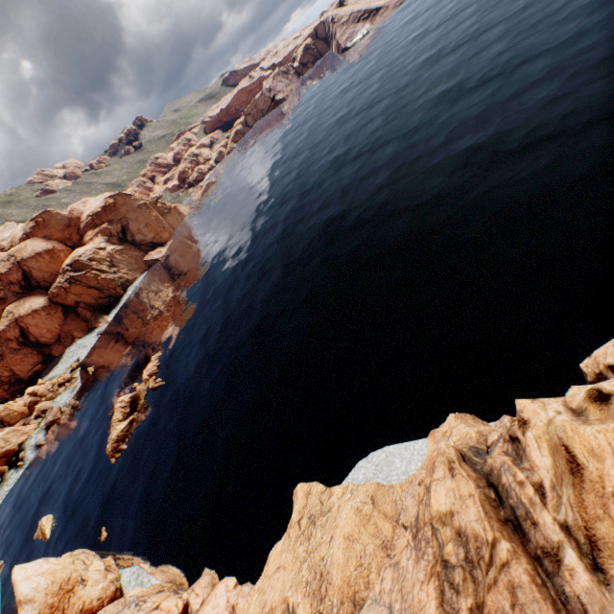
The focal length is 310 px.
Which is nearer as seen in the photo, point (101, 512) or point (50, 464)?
point (101, 512)

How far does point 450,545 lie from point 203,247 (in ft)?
245

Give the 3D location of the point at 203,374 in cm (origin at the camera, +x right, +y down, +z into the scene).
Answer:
(-1417, 929, 4219)

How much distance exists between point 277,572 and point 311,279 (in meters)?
29.7

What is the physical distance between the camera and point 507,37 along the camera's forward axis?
4788 cm

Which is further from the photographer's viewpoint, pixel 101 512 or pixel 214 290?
pixel 214 290

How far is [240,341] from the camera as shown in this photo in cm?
4181

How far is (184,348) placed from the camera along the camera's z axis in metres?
49.9

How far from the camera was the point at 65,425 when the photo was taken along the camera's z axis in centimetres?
6012

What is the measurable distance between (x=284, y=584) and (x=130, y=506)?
2869cm

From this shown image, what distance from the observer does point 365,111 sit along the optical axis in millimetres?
64875

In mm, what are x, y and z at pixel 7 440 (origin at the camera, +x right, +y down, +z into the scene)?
(-60822, 27151, 62281)

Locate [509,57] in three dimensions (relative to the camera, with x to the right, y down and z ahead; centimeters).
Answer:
(2910, -3584, 4403)

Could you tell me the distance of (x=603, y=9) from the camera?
3794 centimetres

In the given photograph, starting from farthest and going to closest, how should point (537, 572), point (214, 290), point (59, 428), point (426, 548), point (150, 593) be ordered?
point (59, 428) → point (214, 290) → point (150, 593) → point (426, 548) → point (537, 572)

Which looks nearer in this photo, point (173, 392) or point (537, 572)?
point (537, 572)

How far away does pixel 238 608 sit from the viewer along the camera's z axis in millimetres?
21344

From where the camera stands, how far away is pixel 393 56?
248ft

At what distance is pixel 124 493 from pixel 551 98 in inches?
2649

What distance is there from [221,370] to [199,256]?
40.9 m

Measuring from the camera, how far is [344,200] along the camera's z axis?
1873 inches

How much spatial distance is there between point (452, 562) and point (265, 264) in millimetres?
45563

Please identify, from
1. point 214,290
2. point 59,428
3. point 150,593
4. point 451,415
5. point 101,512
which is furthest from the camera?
point 59,428
